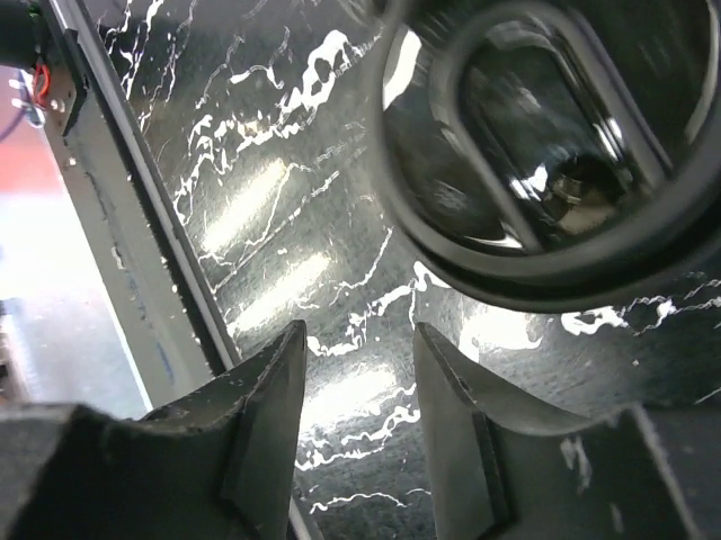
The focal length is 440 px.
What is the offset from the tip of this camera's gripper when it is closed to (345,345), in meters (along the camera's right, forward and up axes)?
(-0.010, 0.116, -0.023)

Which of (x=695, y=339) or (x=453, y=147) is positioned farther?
(x=695, y=339)

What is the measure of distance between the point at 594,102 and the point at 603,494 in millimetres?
66

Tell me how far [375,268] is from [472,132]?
0.511 ft

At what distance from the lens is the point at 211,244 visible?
335 mm

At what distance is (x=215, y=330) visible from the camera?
13.76 inches

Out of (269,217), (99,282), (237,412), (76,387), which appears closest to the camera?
(237,412)

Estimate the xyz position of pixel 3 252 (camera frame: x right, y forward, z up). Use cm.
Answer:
(-54.5, 65.9, 3.4)

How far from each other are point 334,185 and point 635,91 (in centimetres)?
19.0

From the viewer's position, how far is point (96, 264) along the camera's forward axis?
0.457 m

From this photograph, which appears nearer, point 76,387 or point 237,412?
point 237,412

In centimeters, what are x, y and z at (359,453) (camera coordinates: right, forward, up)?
(-0.3, 27.1, -11.1)

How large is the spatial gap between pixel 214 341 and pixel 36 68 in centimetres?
35.8

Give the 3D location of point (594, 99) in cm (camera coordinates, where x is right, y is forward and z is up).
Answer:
(4.1, 7.8, 3.2)

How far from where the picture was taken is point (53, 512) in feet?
0.120

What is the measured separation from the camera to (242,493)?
78mm

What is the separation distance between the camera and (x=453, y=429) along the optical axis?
3.80 inches

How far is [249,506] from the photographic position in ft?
0.271

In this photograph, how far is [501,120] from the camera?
0.088 meters

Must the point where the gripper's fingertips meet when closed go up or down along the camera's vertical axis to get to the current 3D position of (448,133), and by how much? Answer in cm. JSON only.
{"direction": "up", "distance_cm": 4.9}

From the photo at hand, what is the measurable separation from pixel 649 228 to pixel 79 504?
85 mm

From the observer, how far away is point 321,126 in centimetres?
25.1

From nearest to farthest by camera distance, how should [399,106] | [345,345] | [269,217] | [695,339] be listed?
[399,106], [695,339], [345,345], [269,217]

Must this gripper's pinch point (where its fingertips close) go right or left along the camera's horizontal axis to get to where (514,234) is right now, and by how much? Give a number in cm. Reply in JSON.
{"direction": "right", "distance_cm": 3.2}

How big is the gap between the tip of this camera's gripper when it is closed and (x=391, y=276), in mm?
91

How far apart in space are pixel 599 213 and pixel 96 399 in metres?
0.589

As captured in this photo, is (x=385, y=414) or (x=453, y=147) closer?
(x=453, y=147)
